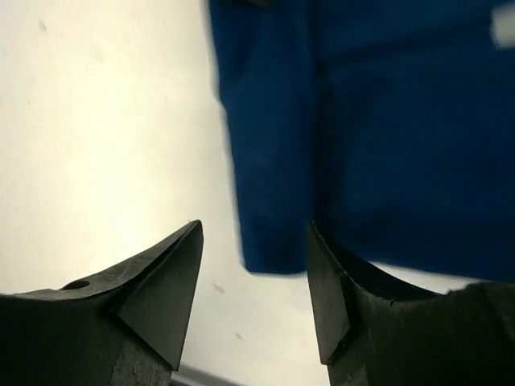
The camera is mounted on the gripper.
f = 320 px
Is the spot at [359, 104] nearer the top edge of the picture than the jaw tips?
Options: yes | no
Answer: yes
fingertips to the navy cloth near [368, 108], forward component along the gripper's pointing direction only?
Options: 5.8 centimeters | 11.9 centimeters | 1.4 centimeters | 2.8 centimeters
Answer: 5.8 centimeters
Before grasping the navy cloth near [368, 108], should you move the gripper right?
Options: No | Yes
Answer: Yes
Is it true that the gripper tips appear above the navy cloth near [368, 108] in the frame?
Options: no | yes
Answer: no
